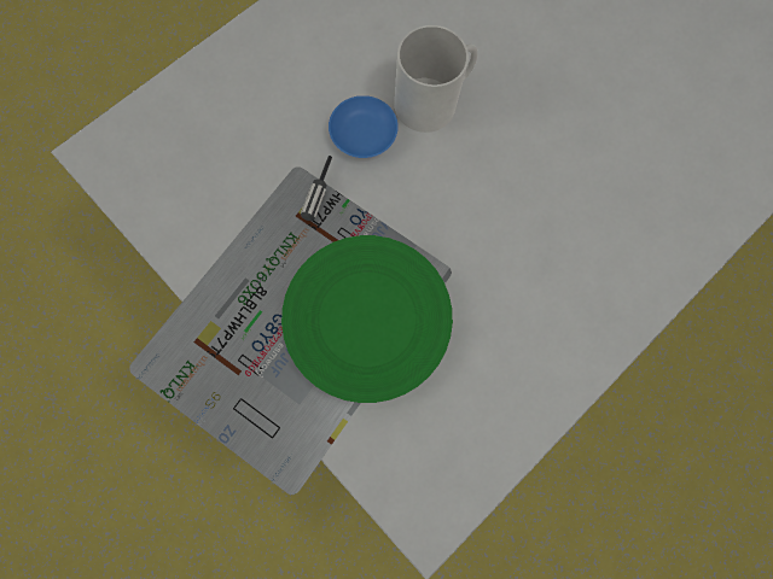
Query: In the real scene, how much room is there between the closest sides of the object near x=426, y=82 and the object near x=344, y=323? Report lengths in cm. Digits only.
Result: 18.6
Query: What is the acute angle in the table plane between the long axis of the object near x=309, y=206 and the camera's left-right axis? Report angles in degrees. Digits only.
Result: 72
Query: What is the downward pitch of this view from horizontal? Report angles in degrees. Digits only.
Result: 76
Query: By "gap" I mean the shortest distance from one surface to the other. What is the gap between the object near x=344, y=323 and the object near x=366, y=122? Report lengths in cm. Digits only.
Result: 12.1
